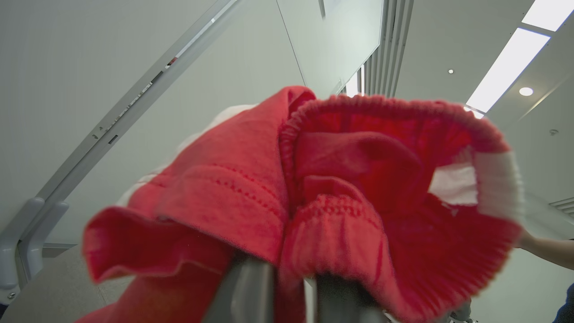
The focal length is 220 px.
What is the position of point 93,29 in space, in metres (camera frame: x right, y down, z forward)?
(-0.454, -0.294, 0.489)

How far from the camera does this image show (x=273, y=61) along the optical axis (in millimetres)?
995

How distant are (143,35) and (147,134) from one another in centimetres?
31.0

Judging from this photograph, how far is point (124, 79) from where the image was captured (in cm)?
59.7

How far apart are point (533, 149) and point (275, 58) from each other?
3181mm

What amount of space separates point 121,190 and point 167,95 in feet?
1.248

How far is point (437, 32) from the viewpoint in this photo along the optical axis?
7.393ft

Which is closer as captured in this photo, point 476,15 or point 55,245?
point 55,245

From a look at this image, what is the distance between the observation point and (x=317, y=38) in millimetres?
1138

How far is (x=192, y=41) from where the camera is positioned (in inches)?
26.89

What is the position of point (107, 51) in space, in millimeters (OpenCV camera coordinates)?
(-452, -262, 533)

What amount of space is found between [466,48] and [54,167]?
10.189ft

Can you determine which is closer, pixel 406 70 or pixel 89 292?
pixel 89 292

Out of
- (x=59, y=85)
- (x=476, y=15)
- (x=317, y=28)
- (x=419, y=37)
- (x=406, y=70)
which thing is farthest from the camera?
(x=406, y=70)

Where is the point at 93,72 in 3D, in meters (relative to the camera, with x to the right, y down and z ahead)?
(-0.490, -0.210, 0.534)

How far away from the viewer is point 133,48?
57.4 centimetres

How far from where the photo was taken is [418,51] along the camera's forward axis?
2480mm

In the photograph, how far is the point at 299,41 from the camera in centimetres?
104.5

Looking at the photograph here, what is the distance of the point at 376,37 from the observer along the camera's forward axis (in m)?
1.657

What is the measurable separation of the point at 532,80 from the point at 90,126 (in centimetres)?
318.8

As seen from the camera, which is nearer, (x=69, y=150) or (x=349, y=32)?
(x=69, y=150)

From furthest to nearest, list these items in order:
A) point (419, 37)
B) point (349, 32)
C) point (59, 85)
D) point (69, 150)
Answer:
point (419, 37)
point (349, 32)
point (69, 150)
point (59, 85)

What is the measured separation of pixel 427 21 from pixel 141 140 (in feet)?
9.158
